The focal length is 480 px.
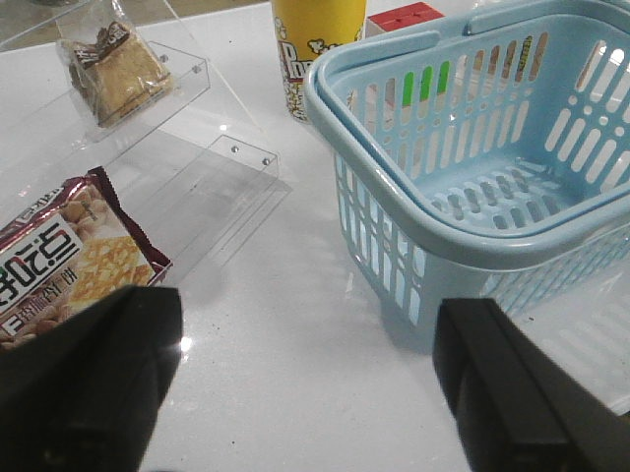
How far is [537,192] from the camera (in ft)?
1.73

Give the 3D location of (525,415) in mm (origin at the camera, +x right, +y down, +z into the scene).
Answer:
(31, 30, 72)

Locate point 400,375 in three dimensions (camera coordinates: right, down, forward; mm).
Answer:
(69, 132, 398)

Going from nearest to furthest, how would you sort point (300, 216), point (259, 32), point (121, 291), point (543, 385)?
1. point (543, 385)
2. point (121, 291)
3. point (300, 216)
4. point (259, 32)

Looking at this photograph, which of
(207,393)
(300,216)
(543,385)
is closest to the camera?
(543,385)

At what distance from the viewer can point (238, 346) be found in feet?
1.37

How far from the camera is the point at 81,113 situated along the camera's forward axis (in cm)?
44.8

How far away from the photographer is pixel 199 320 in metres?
0.43

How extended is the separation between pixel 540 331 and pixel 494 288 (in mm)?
136

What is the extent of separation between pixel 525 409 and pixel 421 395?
0.34m

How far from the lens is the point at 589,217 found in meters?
0.27

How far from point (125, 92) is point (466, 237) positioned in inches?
13.06

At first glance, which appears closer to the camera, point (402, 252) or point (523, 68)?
point (402, 252)

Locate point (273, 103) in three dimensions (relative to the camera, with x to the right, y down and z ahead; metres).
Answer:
(-0.058, -0.151, 0.660)

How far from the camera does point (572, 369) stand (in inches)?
15.72

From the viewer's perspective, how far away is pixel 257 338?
0.42 m

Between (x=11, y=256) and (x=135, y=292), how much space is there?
287 millimetres

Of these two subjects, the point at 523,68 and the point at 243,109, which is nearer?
the point at 523,68

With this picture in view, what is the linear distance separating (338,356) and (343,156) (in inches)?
7.15

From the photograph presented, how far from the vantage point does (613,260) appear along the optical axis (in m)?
0.43

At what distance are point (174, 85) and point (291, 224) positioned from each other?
18.2 cm

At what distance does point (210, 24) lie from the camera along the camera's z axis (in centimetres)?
81.7

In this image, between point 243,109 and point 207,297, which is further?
point 243,109
